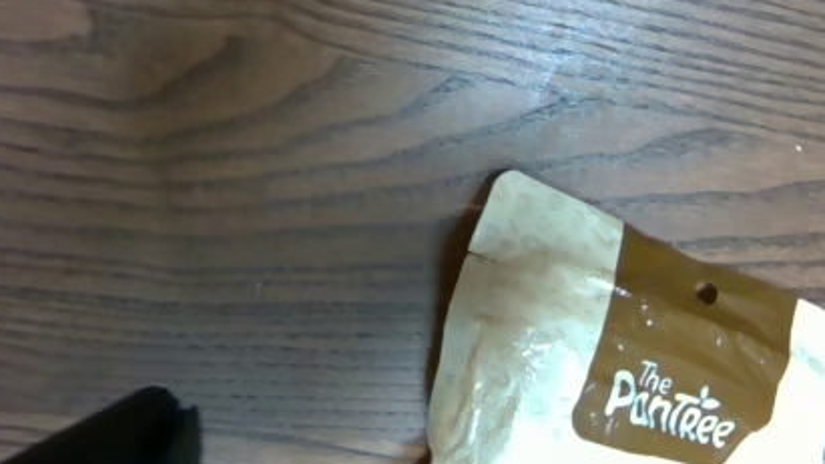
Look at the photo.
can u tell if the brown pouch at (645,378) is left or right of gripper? right
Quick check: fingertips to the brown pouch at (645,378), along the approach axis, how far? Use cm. 8
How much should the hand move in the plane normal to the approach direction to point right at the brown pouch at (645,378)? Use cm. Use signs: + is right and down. 5, 6
